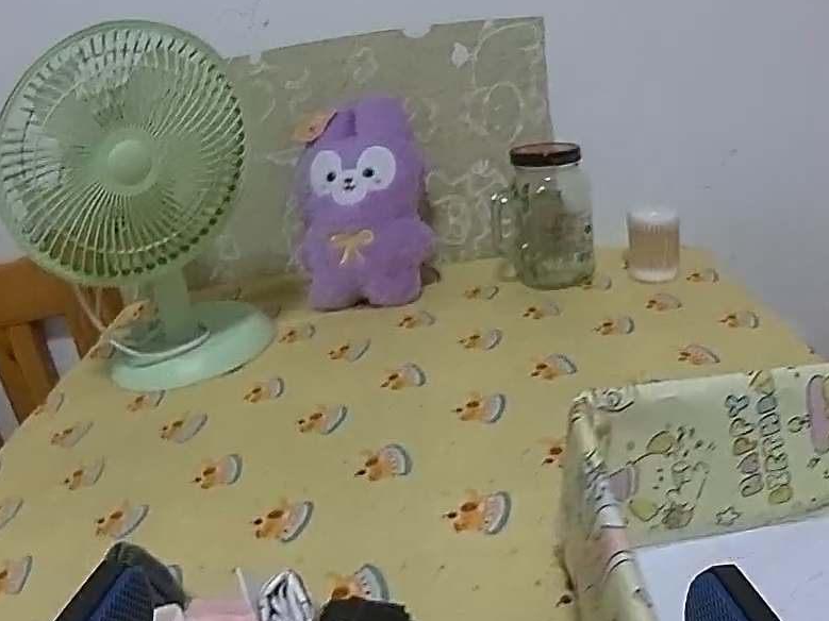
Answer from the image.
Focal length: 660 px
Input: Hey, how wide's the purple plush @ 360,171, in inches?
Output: 4.9in.
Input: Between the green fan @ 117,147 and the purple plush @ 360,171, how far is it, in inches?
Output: 10.6in.
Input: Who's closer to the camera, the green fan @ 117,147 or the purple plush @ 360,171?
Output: The green fan.
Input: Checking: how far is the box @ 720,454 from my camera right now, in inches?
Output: 10.8in.
